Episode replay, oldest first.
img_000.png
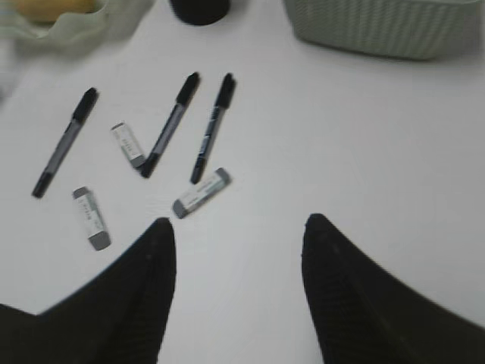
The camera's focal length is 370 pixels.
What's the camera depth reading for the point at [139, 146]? That's 37.8 centimeters.
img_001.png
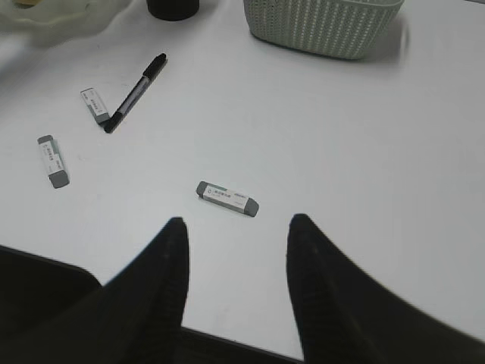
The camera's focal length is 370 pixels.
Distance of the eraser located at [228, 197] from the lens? About 35.8 centimeters.
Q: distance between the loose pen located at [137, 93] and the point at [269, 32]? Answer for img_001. My estimate is 18.5 centimeters.
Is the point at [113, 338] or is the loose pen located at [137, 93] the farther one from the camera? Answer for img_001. The loose pen located at [137, 93] is the farther one.
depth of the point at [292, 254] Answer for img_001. Roughly 11.2 centimeters.
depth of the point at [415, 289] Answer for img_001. Somewhere near 32.4 centimeters.
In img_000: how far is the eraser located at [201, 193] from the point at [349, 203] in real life About 13.4 centimeters, straight-line.
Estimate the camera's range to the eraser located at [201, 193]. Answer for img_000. Looks like 34.3 centimeters.
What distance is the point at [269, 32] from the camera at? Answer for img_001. 48.1 centimeters or so.
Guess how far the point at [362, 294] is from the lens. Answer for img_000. Roughly 7.6 centimeters.
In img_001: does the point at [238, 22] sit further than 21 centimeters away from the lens yep
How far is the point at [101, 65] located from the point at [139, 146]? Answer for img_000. Straight line: 12.5 centimeters.
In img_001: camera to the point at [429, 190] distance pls Somewhere near 38.0 centimeters.
